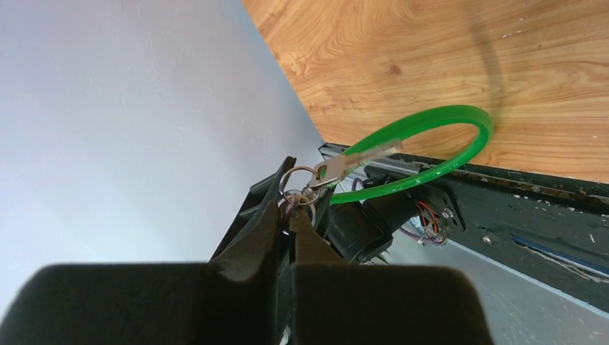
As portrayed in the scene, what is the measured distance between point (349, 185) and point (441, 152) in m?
0.304

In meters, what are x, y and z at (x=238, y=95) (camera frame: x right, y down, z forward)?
(-0.136, -0.160, 0.663)

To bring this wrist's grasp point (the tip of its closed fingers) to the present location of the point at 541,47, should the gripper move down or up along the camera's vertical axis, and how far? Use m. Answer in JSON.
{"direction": "up", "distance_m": 0.097}

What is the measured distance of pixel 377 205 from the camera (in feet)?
1.437

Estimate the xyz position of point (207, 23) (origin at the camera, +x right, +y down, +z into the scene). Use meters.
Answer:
(-0.191, -0.298, 0.622)

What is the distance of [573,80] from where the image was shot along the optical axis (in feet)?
0.616

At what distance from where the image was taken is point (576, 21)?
0.170 meters

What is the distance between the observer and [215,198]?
0.682 m

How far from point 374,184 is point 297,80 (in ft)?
0.811

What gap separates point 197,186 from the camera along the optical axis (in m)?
0.666

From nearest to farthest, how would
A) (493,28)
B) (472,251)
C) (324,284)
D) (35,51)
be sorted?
(324,284) → (493,28) → (472,251) → (35,51)

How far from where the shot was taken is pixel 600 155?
0.661ft

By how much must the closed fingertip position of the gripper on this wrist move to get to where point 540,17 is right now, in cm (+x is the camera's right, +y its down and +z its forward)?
(14.9, -11.1, 3.4)

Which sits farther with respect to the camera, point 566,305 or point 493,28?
point 566,305

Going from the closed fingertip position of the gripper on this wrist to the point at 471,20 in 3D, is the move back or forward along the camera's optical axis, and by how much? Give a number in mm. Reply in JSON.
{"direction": "forward", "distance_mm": 71}

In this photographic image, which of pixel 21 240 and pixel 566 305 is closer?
pixel 566 305

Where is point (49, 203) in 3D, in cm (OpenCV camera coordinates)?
(-48.4, 6.4, 58.6)

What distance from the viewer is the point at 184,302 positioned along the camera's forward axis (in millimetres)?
31

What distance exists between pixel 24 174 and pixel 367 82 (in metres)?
0.634

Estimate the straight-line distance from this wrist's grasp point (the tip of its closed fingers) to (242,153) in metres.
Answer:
0.554

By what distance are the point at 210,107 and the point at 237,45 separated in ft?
0.464

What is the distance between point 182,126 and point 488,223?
56.4 cm

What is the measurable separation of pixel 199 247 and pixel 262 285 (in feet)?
2.235

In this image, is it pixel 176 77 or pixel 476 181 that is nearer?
pixel 476 181

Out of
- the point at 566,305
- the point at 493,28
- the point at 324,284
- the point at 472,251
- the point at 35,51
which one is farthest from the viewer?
the point at 35,51

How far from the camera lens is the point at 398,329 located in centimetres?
2.9

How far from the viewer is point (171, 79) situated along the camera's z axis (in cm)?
61.8
